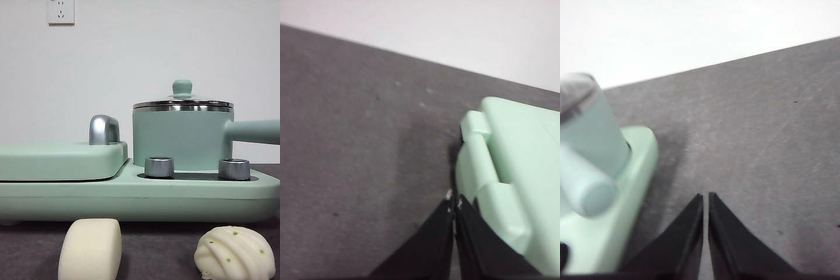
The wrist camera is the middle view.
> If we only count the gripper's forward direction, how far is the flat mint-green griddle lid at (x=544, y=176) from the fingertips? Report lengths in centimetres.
9.7 cm
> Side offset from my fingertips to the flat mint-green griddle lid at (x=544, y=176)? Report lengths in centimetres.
right: 7.5 cm
